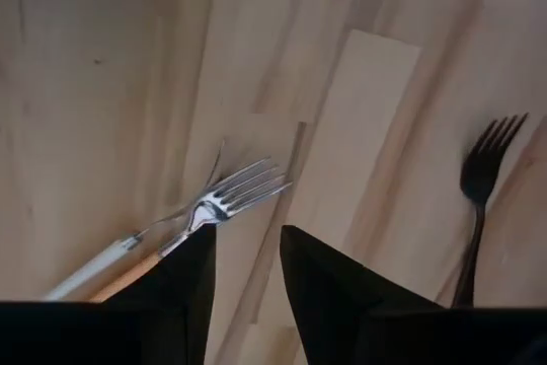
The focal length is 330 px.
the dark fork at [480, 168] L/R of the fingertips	right
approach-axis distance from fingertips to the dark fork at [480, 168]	97 millimetres
